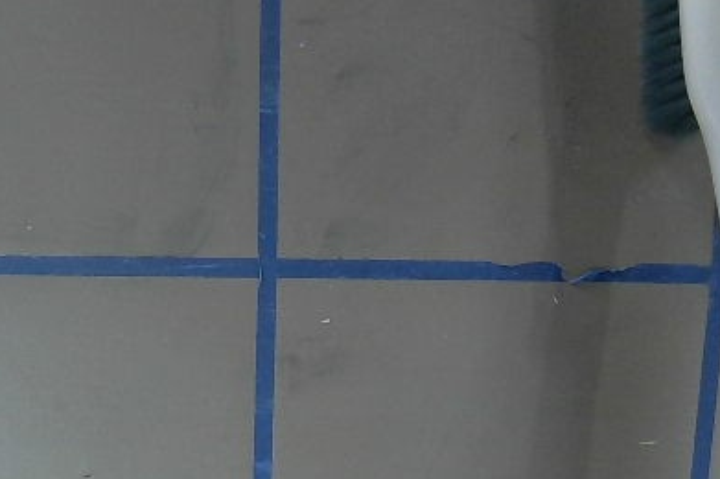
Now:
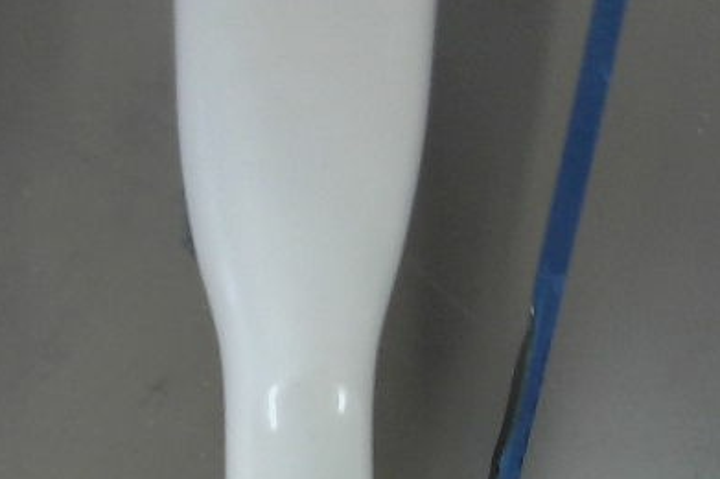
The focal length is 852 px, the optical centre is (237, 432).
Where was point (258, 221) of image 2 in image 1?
out of view
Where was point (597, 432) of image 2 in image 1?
out of view
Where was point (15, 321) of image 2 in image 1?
[433, 109]
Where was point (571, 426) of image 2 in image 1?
out of view
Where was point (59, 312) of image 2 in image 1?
[456, 101]
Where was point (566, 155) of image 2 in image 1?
out of view
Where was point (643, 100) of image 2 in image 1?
out of view
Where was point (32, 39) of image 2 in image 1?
out of view
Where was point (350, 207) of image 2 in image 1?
out of view
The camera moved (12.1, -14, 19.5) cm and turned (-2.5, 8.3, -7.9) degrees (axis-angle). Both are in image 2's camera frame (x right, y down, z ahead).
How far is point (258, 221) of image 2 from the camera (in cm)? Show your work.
Match in image 1: out of view, so can't triangulate
Depth by eye ≈ 13.3 cm
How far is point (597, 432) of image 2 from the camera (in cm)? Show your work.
Match in image 1: out of view, so can't triangulate
Depth by eye ≈ 27.1 cm
